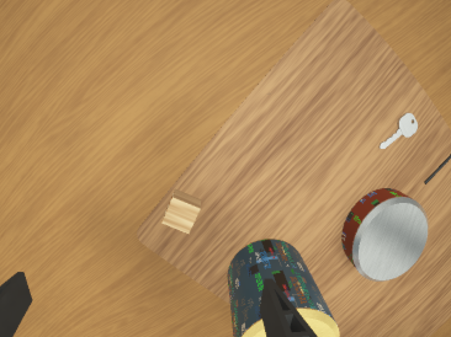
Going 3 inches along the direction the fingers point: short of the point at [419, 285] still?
Yes

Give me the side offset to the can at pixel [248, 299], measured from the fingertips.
Right by 2.3 inches

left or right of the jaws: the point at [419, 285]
Right

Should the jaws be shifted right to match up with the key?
Yes

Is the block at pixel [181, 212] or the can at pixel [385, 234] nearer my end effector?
The block

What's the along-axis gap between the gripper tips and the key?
Around 6.2 inches

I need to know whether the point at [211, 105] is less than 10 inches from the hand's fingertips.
Yes

